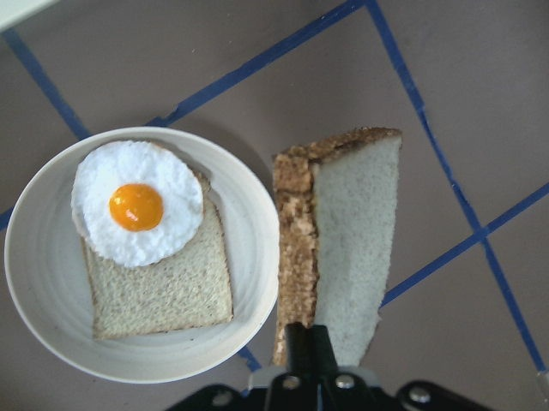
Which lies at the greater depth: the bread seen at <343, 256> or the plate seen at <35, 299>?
The plate sits farther back.

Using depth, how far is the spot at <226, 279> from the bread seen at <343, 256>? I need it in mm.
I get 173mm.

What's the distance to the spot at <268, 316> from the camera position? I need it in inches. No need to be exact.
The depth is 14in.

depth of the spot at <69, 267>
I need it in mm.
Approximately 305mm.

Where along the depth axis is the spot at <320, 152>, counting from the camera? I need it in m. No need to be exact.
It's 0.15m away.

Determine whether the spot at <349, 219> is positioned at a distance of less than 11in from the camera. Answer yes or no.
yes

